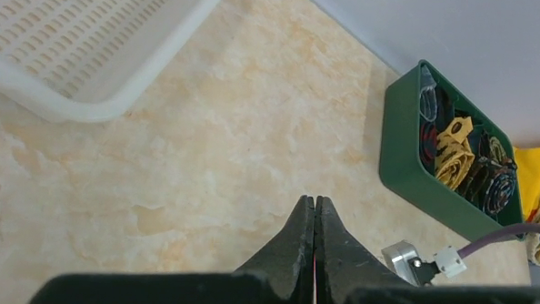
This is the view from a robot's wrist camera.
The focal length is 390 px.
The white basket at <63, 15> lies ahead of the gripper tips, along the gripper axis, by 0.266 m.
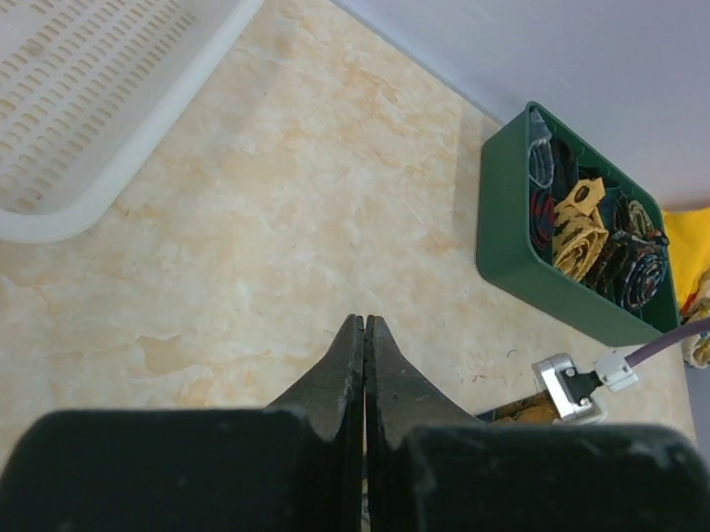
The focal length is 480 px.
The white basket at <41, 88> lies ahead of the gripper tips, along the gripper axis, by 0.238 m.
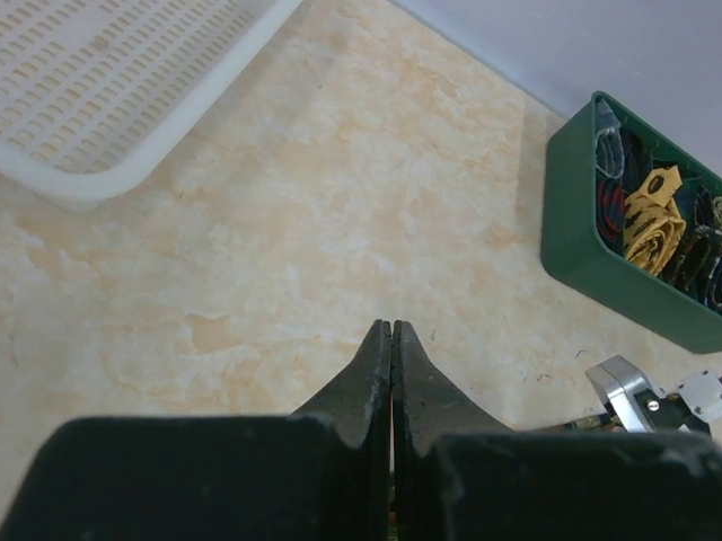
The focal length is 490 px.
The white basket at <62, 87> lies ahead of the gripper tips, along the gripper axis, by 0.246 m.
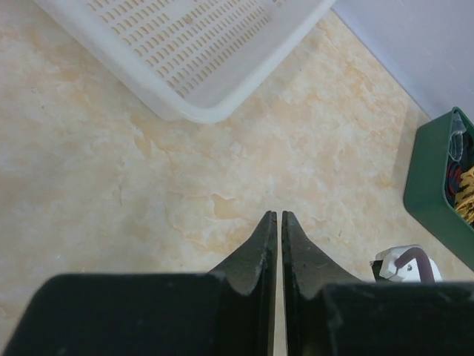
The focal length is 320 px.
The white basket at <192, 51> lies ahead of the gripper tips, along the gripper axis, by 0.298 m.
